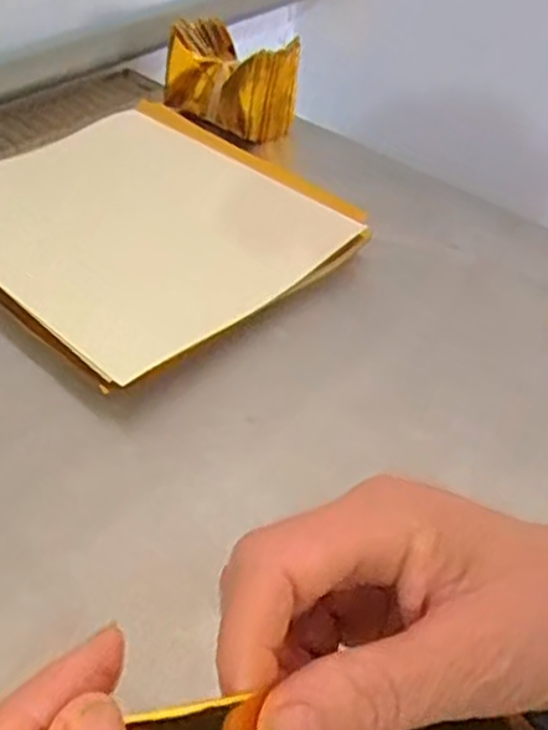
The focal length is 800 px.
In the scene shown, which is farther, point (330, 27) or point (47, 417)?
point (330, 27)

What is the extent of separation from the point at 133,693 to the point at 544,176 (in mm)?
807

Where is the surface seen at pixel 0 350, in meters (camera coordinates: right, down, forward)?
(-0.168, -0.009, 0.482)

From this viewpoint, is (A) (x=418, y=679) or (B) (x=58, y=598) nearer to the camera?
(A) (x=418, y=679)

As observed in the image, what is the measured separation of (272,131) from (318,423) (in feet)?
1.037

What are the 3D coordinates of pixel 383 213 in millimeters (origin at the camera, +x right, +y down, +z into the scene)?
(81, -112, 588)

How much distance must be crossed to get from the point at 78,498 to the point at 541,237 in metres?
0.373

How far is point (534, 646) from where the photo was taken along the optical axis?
0.217 meters

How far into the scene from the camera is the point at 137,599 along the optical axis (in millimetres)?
363

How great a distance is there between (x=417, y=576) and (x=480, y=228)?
1.310 feet

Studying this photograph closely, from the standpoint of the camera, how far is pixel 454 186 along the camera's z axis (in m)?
0.636

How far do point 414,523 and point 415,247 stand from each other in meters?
0.366

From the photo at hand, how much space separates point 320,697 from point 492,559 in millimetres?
62

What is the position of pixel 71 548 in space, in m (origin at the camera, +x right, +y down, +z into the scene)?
(-0.095, 0.086, 0.378)

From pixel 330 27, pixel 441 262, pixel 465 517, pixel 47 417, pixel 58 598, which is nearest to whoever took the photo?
pixel 465 517

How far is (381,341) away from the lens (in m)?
0.500

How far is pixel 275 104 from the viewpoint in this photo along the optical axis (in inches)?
24.92

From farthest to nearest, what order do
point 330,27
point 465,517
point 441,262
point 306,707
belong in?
point 330,27
point 441,262
point 465,517
point 306,707

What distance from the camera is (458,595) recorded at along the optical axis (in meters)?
0.224

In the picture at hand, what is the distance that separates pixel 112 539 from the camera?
38.2 centimetres

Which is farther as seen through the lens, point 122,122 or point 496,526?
point 122,122

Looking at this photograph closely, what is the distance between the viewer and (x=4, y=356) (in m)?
0.479

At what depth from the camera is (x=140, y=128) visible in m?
0.620
